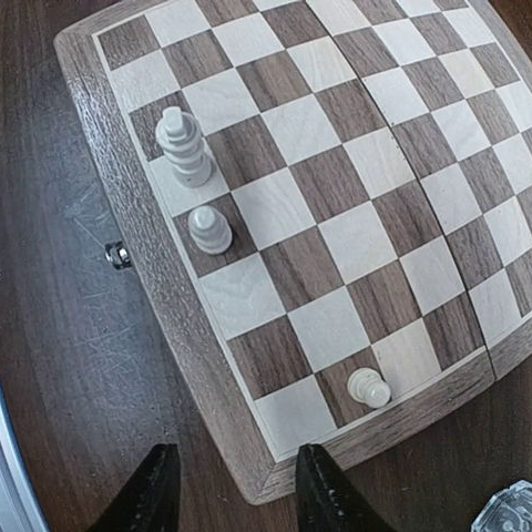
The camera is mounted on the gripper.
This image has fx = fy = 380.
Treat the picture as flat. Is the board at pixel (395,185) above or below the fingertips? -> Above.
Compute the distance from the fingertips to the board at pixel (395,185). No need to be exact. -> Approximately 143mm.
